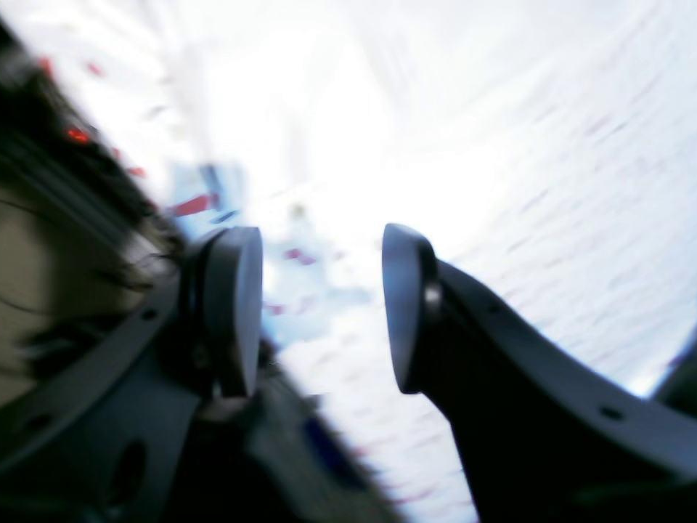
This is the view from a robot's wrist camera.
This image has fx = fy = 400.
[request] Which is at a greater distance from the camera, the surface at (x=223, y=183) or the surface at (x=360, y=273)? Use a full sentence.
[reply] Of the pair the surface at (x=223, y=183) and the surface at (x=360, y=273), the one farther out is the surface at (x=360, y=273).
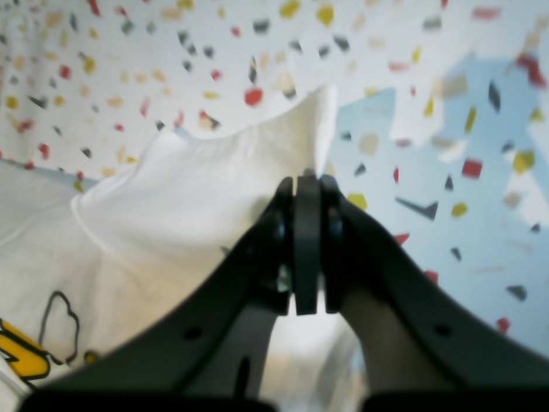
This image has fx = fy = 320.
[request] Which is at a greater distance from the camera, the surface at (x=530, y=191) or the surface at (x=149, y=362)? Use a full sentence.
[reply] Of the pair the surface at (x=530, y=191) and the surface at (x=149, y=362), the one farther out is the surface at (x=530, y=191).
